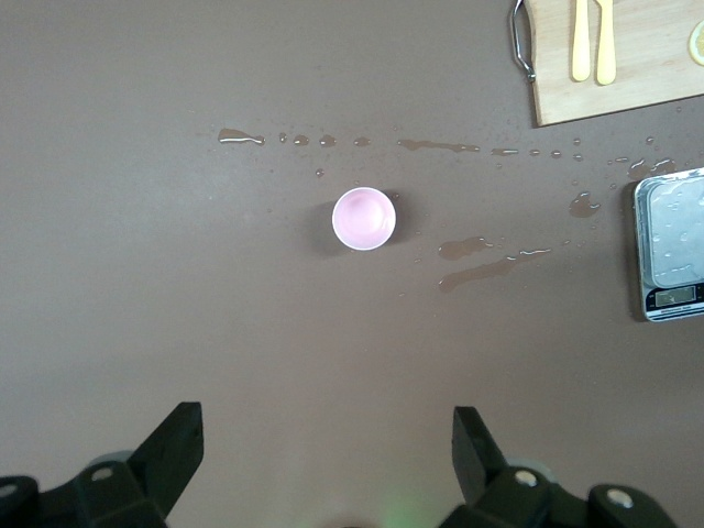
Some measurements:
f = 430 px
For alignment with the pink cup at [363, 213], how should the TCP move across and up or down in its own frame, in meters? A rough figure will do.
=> 0.02 m right, 0.10 m up
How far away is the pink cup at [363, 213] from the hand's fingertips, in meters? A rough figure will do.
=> 0.42 m
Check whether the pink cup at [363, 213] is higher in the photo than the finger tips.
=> yes
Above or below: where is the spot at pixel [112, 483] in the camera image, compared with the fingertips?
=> below
